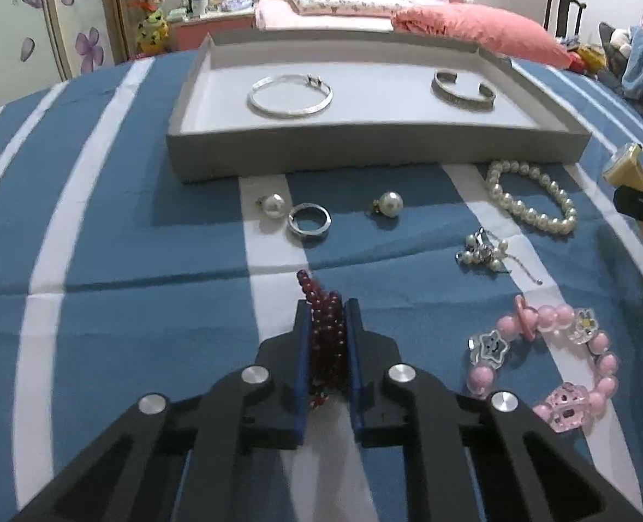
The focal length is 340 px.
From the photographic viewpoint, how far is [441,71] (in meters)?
0.290

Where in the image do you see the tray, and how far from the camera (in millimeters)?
(373, 154), 191 millimeters

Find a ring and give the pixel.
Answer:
[310, 219]

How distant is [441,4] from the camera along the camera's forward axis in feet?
3.411

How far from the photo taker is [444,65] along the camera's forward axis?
32.2 centimetres

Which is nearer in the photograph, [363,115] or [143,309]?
[143,309]

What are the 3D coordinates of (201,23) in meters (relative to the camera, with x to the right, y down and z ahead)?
(-0.664, -1.261, 1.392)

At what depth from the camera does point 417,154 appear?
0.196 meters

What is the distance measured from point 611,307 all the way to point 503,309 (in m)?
0.087

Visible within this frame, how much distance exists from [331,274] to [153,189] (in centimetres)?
12.1

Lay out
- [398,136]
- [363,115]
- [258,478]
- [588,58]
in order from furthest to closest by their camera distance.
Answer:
[588,58], [363,115], [398,136], [258,478]

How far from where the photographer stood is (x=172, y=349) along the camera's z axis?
128mm

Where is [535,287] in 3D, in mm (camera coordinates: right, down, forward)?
(115, 17, 154)

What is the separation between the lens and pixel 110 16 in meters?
1.277

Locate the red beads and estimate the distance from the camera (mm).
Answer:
(327, 336), 121 mm

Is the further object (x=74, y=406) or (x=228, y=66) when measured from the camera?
(x=228, y=66)

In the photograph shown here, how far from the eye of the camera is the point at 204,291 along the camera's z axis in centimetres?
14.6

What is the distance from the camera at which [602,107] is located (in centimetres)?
35.4

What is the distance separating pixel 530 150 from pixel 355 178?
141 millimetres

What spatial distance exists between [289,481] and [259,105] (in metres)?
0.242
